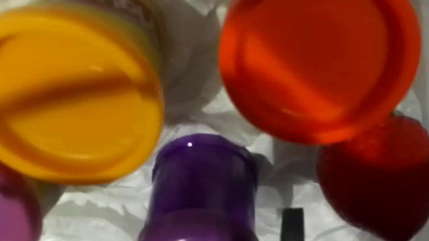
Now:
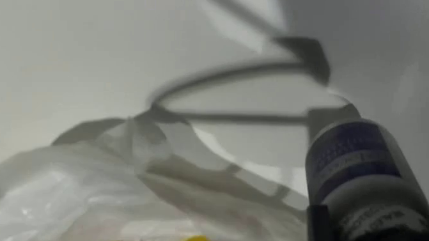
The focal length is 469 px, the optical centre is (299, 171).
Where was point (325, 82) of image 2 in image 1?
out of view
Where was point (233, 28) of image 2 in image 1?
out of view
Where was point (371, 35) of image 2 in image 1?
out of view
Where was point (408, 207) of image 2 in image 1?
moved
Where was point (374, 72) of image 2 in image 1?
out of view
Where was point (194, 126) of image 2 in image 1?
out of view
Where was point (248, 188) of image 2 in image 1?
out of view
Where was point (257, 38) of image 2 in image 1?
out of view
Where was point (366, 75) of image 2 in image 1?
out of view
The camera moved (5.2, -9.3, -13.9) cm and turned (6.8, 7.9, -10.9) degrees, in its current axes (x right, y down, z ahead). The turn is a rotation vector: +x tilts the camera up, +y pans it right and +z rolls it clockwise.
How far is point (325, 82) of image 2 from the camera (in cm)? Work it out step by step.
In image 1: out of view, so can't triangulate
Depth ≈ 24.2 cm
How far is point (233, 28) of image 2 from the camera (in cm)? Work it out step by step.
In image 1: out of view, so can't triangulate
Depth ≈ 22.3 cm
